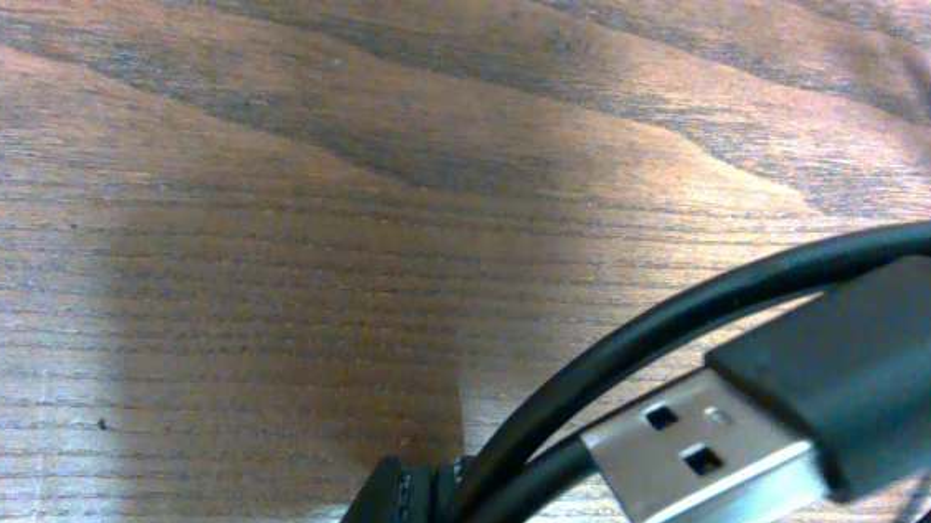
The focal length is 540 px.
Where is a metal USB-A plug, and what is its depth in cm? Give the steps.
Pixel: (712, 469)
Edges: (624, 508), (778, 421)
Size in the image = sqrt((778 - 624)^2 + (508 - 421)^2) = 177 px
Actual size: about 1.9 cm
Depth = focal length * actual size / size in the image = 540 * 1.9 / 177 = 5.8 cm
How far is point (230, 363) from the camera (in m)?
0.092
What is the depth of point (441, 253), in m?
0.096
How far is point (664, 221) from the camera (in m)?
0.103
